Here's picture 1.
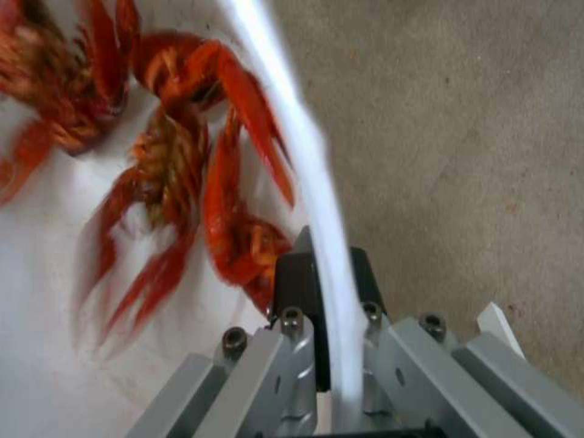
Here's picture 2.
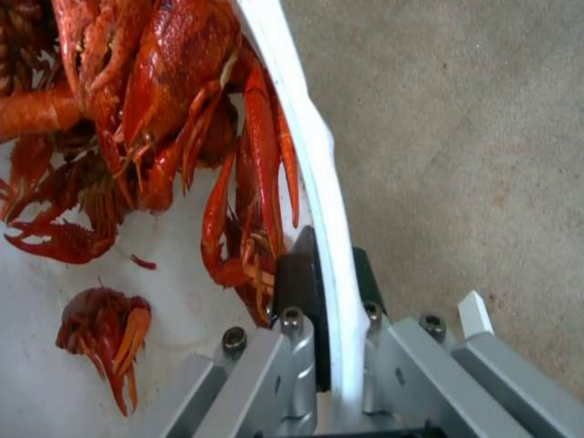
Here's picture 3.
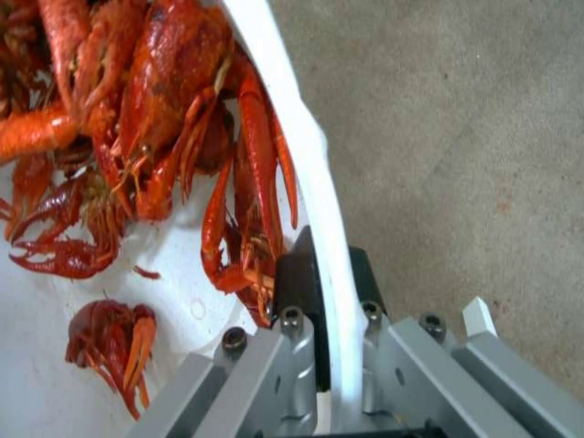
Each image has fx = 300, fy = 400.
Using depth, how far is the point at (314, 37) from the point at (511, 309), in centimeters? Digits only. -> 63.2
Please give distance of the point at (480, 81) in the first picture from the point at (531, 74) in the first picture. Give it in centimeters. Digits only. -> 8.8
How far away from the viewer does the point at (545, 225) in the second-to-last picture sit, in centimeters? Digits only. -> 61.7
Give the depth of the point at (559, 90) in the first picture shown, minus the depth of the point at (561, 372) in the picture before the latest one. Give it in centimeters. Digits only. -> -9.5
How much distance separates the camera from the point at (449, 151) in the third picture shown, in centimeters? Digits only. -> 63.3
